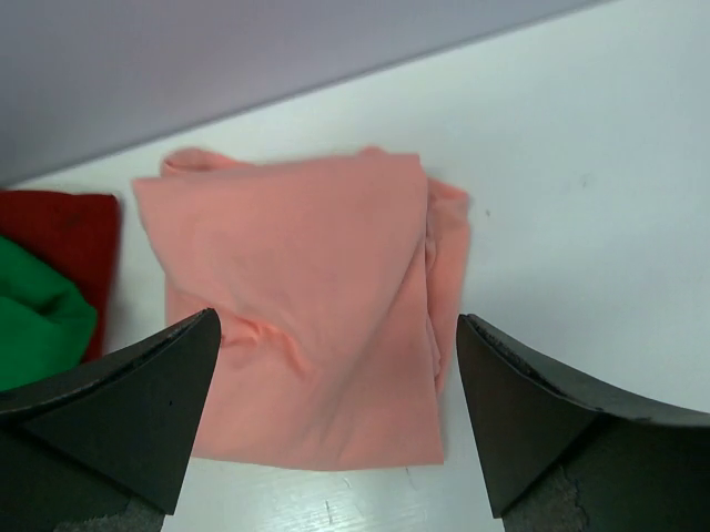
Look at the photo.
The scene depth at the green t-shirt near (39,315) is 11.0 inches.
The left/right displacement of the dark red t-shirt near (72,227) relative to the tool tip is 8.3 inches to the left.
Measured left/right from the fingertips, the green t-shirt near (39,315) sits 7.9 inches to the left.
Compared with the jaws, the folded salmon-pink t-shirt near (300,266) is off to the left.
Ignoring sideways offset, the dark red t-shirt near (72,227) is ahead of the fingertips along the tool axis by 5.9 inches.
